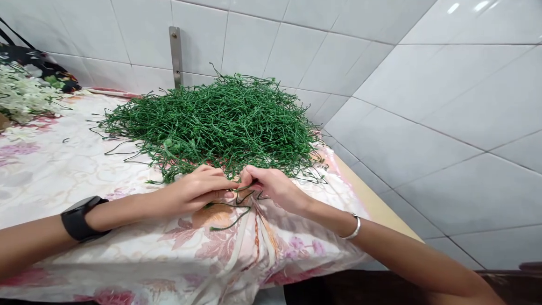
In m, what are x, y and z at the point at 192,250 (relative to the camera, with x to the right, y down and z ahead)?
(-0.093, 0.157, 0.154)

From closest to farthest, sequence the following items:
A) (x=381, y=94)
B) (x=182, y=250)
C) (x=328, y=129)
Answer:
(x=182, y=250) → (x=381, y=94) → (x=328, y=129)

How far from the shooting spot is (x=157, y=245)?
0.142 m

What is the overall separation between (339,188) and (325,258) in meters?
0.162

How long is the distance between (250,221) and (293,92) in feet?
2.045

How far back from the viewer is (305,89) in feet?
2.102

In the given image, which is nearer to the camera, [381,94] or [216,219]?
[216,219]

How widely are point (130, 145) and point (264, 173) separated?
0.992 ft

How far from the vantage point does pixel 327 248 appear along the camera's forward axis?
0.740 feet

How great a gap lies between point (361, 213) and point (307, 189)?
99mm

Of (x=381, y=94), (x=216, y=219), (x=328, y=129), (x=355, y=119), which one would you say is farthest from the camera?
(x=328, y=129)

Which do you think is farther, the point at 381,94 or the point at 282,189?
the point at 381,94

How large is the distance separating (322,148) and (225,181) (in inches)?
13.39

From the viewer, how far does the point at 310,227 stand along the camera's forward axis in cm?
23.9

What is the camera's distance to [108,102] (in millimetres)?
350

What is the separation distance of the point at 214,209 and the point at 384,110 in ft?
2.174

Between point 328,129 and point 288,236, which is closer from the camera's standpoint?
point 288,236

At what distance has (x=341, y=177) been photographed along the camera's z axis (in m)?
0.375

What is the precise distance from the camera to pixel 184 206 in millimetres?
142

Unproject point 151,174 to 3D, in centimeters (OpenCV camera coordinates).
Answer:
(-21.2, 5.2, 21.7)

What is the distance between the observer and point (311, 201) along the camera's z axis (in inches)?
7.96

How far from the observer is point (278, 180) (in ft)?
0.584

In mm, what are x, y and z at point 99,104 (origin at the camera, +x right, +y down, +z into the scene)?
(-502, -191, 327)
